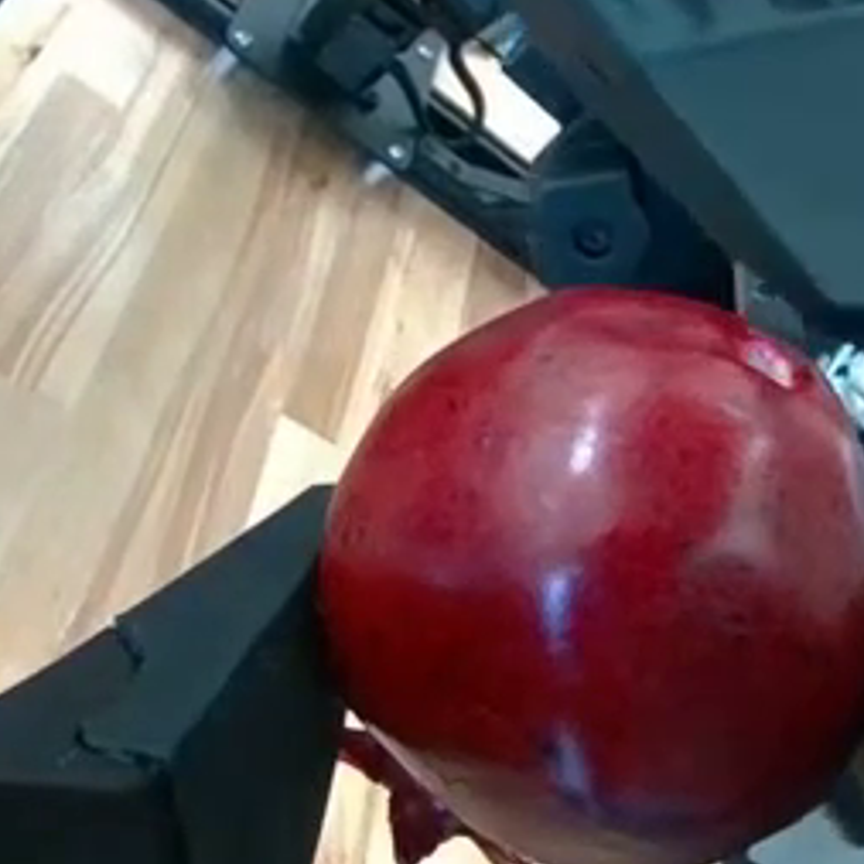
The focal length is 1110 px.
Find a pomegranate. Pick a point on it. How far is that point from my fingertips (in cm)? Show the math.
Where the fingertips would meet: at (584, 554), depth: about 11.0 cm
Pomegranate: at (602, 578), depth: about 7.8 cm
Forward = object depth - fingertip depth = 7.8 - 11.0 = -3.2 cm
Right of the fingertips: about -0.2 cm
Down from the fingertips: about -0.4 cm
Straight-line distance = sqrt(forward^2 + right^2 + down^2) = sqrt((-3.2)^2 + (-0.2)^2 + (-0.4)^2) = 3.2 cm
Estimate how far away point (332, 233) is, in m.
0.61
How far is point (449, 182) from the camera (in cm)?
68.0
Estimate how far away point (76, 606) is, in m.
0.42
